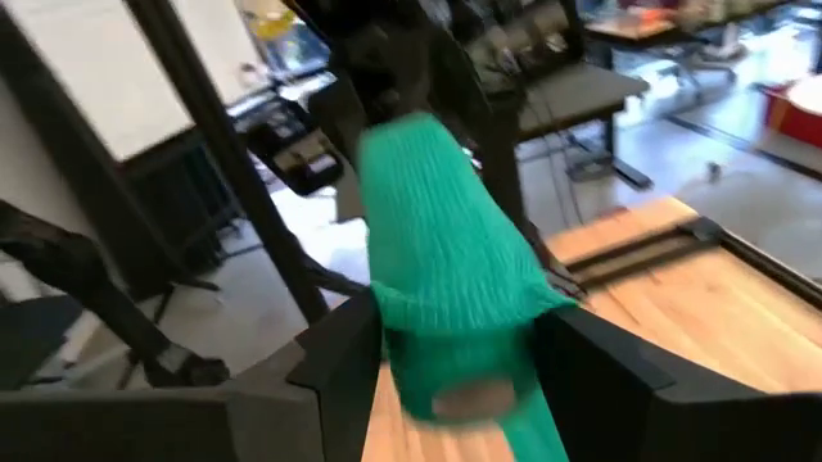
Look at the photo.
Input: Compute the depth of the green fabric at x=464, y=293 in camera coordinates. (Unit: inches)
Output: 3.7 inches
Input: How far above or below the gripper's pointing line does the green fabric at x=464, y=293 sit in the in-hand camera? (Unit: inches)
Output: up 0.4 inches
